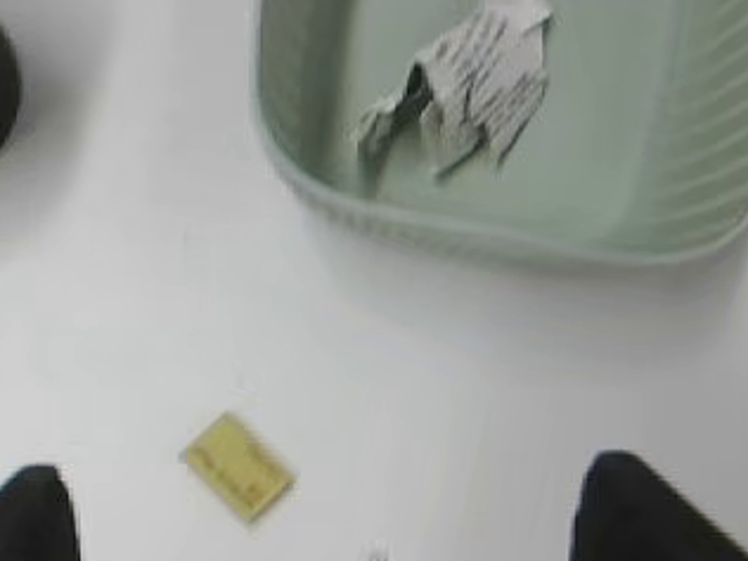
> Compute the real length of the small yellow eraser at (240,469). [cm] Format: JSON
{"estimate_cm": 3}
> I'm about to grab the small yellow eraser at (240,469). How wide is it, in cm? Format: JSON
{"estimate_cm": 2}
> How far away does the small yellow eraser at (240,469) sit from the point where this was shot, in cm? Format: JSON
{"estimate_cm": 37}
